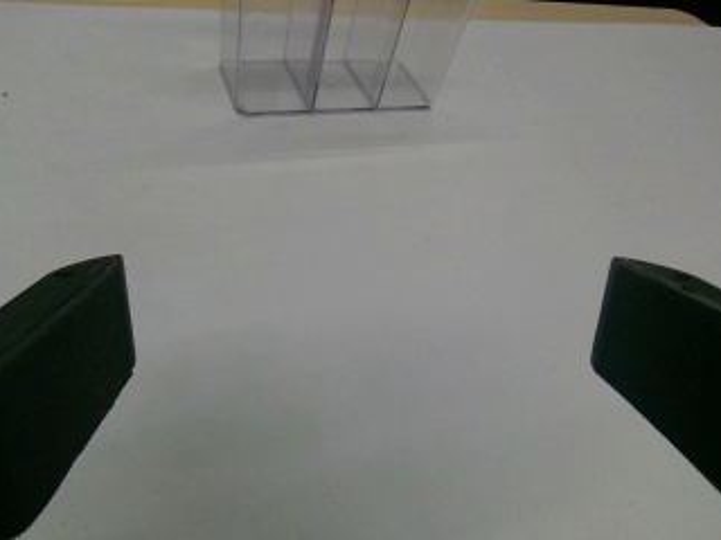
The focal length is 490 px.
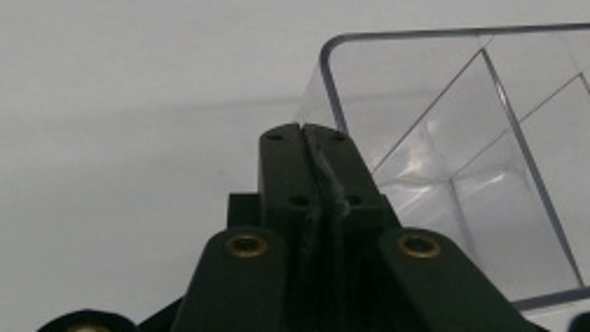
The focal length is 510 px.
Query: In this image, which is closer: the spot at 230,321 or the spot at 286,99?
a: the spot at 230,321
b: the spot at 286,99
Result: a: the spot at 230,321
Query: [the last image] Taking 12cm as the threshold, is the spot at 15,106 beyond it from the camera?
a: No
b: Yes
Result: b: Yes
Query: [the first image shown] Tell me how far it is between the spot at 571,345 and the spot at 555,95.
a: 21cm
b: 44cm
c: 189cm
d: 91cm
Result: a: 21cm
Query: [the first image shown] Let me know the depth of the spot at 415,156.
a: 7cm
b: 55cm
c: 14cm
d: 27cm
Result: d: 27cm
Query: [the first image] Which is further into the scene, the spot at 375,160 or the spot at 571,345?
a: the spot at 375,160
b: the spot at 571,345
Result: a: the spot at 375,160
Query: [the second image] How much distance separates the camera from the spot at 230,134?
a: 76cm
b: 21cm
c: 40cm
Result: b: 21cm
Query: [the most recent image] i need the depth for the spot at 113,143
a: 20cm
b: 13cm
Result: a: 20cm
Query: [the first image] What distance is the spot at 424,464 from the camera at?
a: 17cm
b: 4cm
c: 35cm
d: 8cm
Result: a: 17cm
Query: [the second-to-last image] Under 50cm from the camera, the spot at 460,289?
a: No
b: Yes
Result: b: Yes
